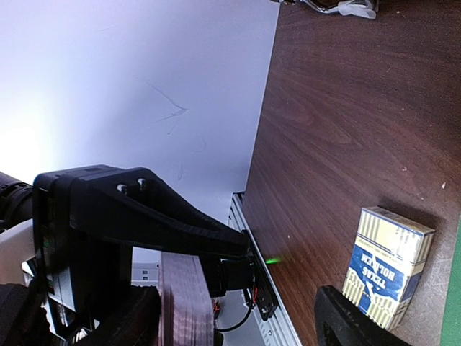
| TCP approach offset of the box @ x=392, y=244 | 5.5 centimetres. |
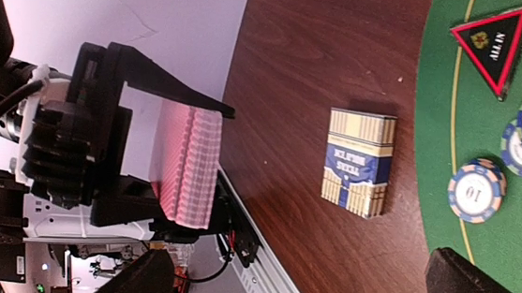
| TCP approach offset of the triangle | 12.2 centimetres. |
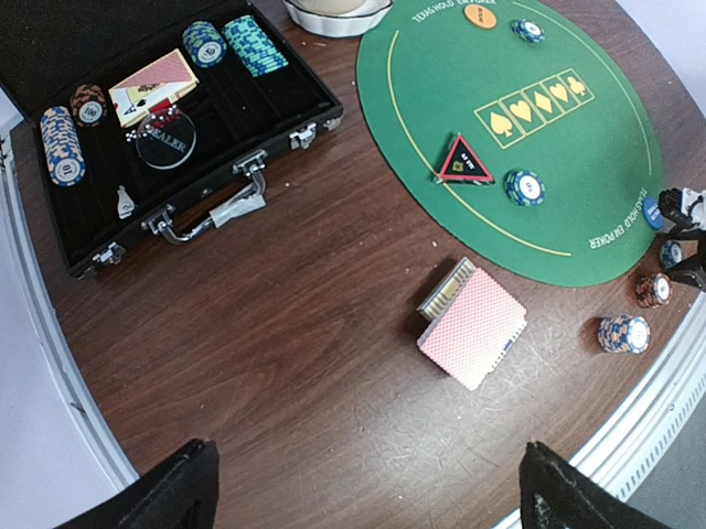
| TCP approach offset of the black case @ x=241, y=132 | 28.6 centimetres. |
